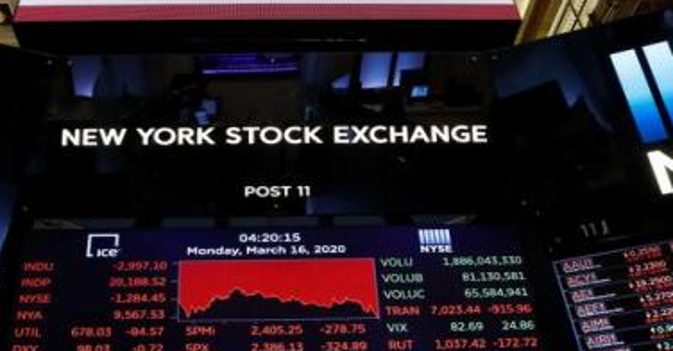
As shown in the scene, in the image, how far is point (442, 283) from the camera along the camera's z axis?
360 cm

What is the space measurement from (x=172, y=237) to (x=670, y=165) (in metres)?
2.45

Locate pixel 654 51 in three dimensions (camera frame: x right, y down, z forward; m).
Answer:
(1.66, -0.66, 4.23)

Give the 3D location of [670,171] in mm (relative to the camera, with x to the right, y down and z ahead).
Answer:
(1614, -22, 3912)

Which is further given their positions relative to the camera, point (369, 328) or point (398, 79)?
point (398, 79)

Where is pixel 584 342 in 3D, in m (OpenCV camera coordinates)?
(1.08, 0.74, 3.52)

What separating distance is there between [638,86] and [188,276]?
2508 millimetres

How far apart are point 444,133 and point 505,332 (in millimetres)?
1168

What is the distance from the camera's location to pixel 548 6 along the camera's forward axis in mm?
9860

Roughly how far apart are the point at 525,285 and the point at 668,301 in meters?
0.60

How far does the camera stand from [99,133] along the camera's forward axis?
13.1 feet

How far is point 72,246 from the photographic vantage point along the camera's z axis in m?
3.60

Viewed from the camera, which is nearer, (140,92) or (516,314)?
(516,314)

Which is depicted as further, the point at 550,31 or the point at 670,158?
the point at 550,31

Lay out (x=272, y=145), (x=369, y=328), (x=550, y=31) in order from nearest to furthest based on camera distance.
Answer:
(x=369, y=328)
(x=272, y=145)
(x=550, y=31)

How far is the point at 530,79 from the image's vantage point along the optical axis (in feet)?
14.2

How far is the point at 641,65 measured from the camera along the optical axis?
4207 mm

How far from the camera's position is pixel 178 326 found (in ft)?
10.9

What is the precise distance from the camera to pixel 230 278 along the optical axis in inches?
139

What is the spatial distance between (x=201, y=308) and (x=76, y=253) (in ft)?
2.27

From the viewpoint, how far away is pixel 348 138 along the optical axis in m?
4.12

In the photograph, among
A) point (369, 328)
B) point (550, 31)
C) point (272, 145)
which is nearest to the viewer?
point (369, 328)

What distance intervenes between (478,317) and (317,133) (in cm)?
128
